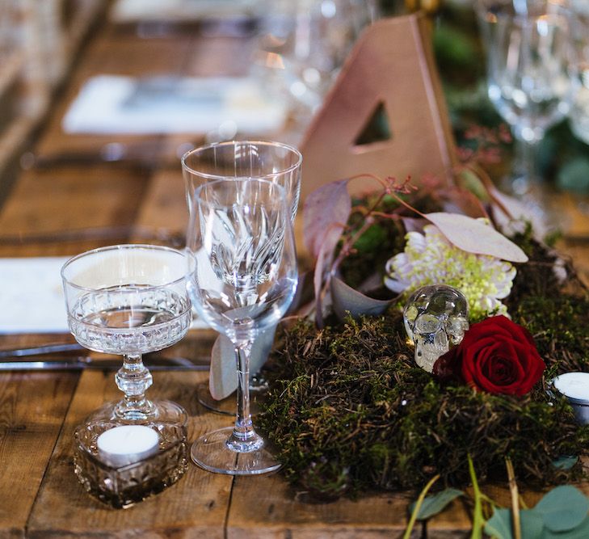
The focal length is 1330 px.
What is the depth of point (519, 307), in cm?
95.9
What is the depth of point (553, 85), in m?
1.26
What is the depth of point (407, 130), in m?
1.17
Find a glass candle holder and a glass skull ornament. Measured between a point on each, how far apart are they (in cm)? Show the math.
Glass candle holder: pixel (132, 473), depth ≈ 79.8 cm
Glass skull ornament: pixel (435, 322), depth ≈ 84.5 cm
Offset across the image ≈ 20.6 cm
Depth offset = 84.5 - 79.8 = 4.7 cm
Total distance = √(offset across the image² + depth offset²) = √(20.6² + 4.7²) = 21.1 cm
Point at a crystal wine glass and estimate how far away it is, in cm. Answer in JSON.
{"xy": [240, 295], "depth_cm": 82.1}
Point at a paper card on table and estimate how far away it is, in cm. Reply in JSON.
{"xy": [172, 107], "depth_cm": 165.9}
